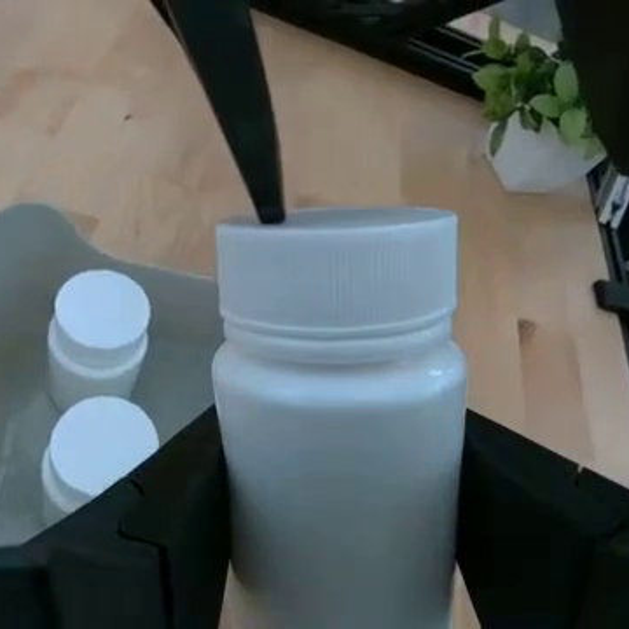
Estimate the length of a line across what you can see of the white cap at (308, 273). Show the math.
Real span: about 3.4 cm
Edge pixels: (217, 276), (456, 270)
Span in pixels = sqrt((456 - 217)^2 + (276 - 270)^2) = 239 px
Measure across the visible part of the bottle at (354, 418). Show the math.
Real span: about 3.6 cm
Edge pixels: (219, 418), (463, 418)
Span in pixels = 463 - 219 = 244 px
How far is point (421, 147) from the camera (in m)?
0.464
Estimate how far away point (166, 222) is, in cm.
34.5
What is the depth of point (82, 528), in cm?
6.0
